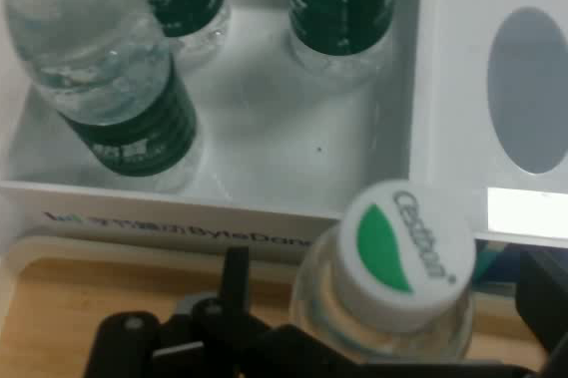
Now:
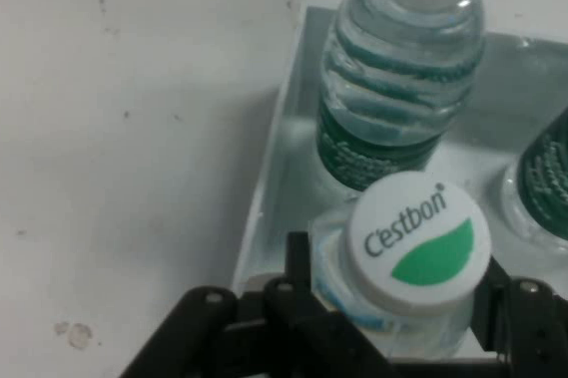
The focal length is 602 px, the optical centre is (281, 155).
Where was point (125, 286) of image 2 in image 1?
out of view
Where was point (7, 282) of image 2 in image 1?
out of view
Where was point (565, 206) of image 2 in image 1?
[304, 14]
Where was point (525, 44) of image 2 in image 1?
out of view
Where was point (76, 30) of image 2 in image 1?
out of view
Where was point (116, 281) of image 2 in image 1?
out of view
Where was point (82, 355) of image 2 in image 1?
out of view
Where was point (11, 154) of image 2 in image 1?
out of view
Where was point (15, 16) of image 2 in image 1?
out of view
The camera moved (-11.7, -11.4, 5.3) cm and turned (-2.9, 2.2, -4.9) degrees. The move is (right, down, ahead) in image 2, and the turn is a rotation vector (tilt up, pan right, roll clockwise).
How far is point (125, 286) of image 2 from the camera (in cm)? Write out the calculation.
Match in image 1: out of view, so can't triangulate
Depth ~ 32.5 cm
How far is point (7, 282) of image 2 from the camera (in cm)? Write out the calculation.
Match in image 1: out of view, so can't triangulate
Depth ~ 32.8 cm
